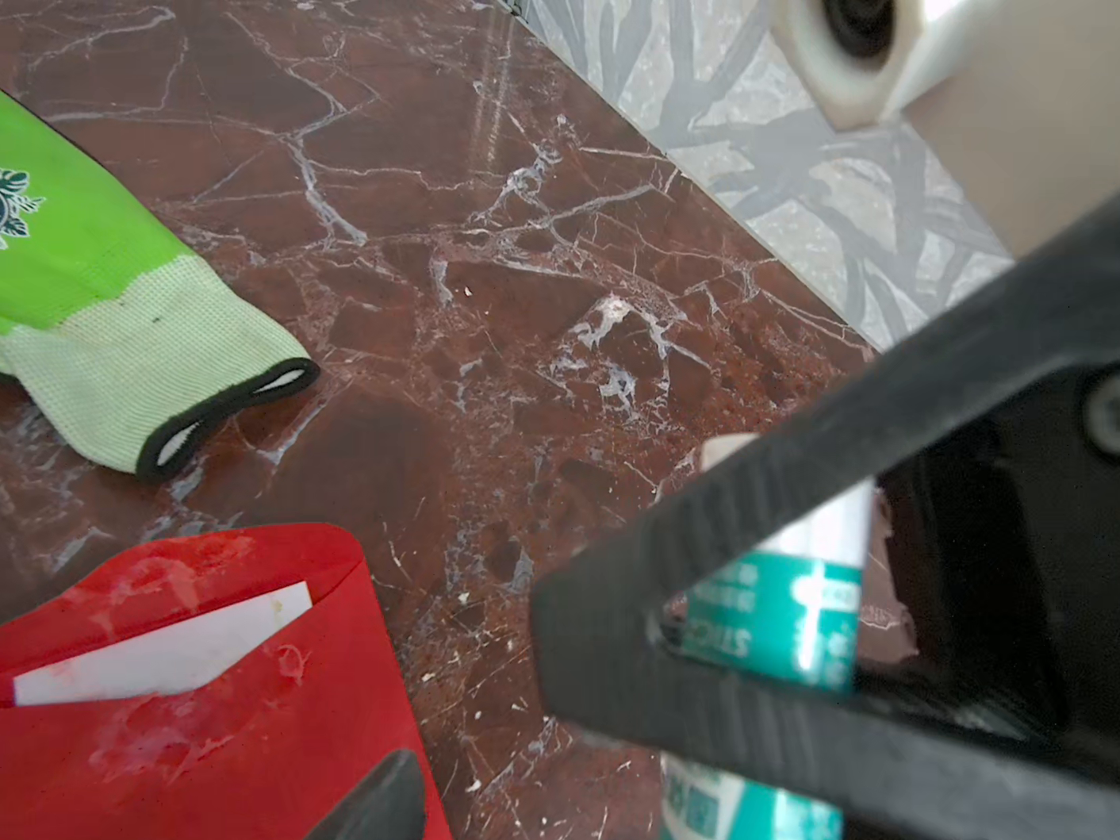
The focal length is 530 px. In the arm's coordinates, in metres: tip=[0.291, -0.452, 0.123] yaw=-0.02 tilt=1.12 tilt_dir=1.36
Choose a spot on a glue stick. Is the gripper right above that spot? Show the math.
Glue stick: at (777, 627)
Where the gripper would land: (629, 775)
Error right in the picture: about 0.001 m
Error up in the picture: about 0.008 m
Picture right, in the arm's axes = (cos(yaw), sin(yaw)) = (cos(-0.02), sin(-0.02)) = (1.000, -0.020)
Picture up, in the arm's axes = (-sin(yaw), cos(yaw)) = (0.020, 1.000)
Move = error right * picture right + error up * picture up = 0.001 * (1.000, -0.020) + 0.008 * (0.020, 1.000) = (0.001, 0.008) m
Goal = tip + move = (0.291, -0.452) + (0.001, 0.008) = (0.292, -0.444) m
Length of the move = sqrt(0.001^2 + 0.008^2) = 0.008 m
Lined up (within 0.02 m)? 0.008 < 0.02, so yes
